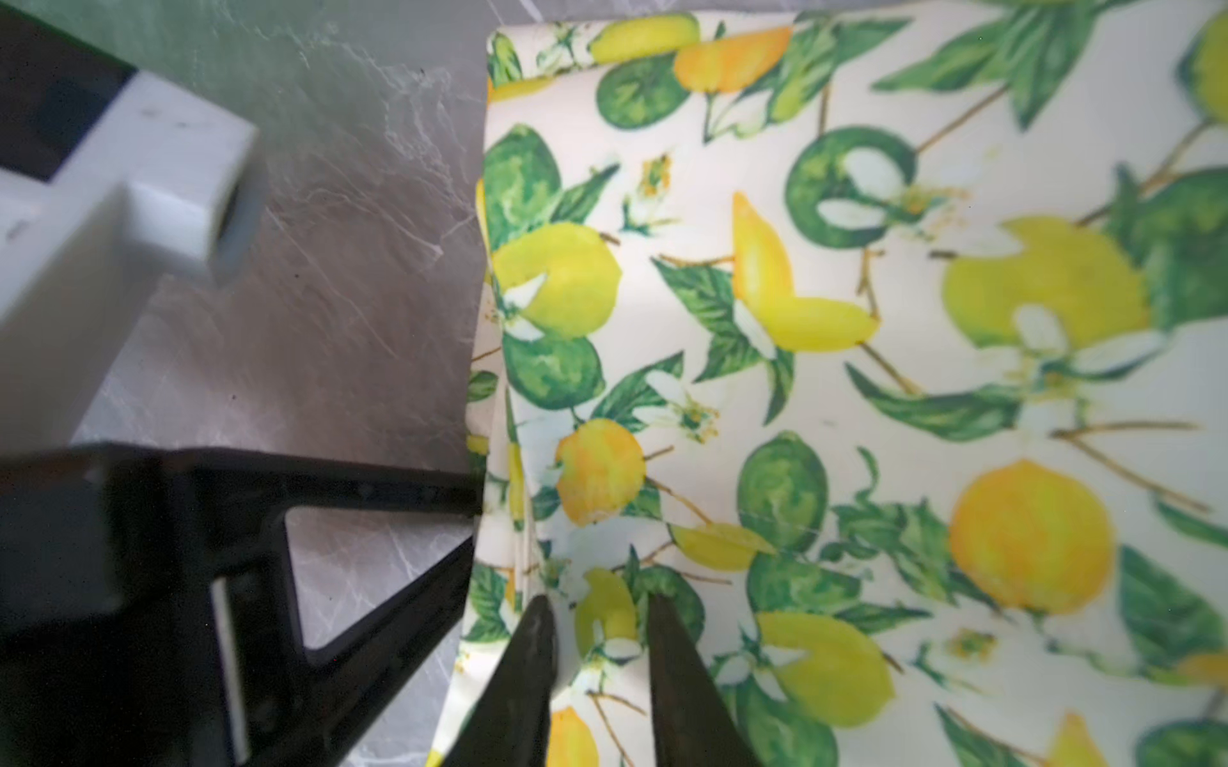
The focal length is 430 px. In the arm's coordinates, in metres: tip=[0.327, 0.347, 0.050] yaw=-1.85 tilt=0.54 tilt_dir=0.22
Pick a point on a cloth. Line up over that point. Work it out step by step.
Cloth: at (850, 369)
Spot straight below the gripper: (611, 602)
Error right in the picture: about 0.051 m
Error up in the picture: about 0.052 m
Picture right, in the arm's axes = (cos(yaw), sin(yaw)) = (cos(-1.85), sin(-1.85)) = (-0.276, -0.961)
Picture up, in the arm's axes = (-sin(yaw), cos(yaw)) = (0.961, -0.276)
Move = error right * picture right + error up * picture up = 0.051 * (-0.276, -0.961) + 0.052 * (0.961, -0.276) = (0.036, -0.063) m
Target = tip + move = (0.327, 0.347) + (0.036, -0.063) = (0.363, 0.284) m
Distance to move = sqrt(0.036^2 + (-0.063)^2) = 0.073 m
Lined up to begin with (within 0.02 m)? 0.073 >= 0.02, so no
